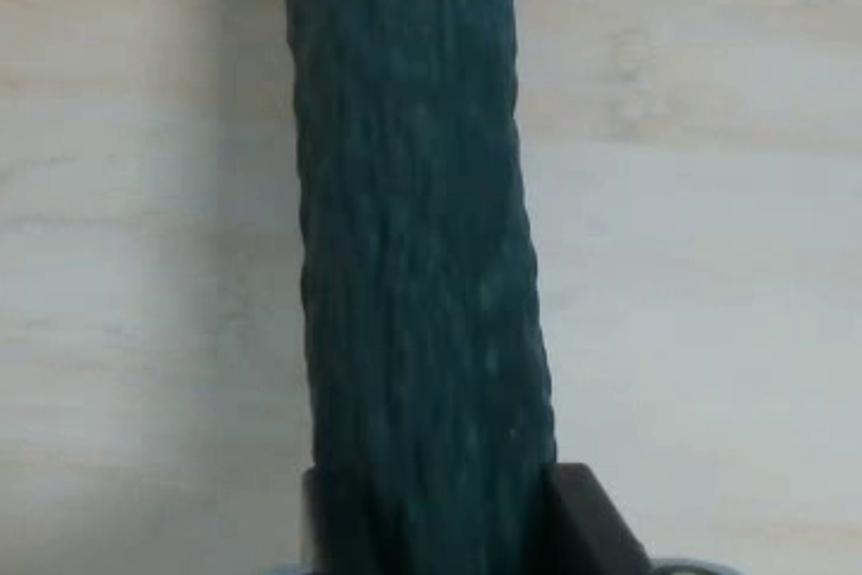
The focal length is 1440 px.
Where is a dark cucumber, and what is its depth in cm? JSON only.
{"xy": [426, 361], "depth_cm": 19.0}
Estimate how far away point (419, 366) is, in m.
0.190
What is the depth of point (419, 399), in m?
0.189
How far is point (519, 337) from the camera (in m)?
0.193
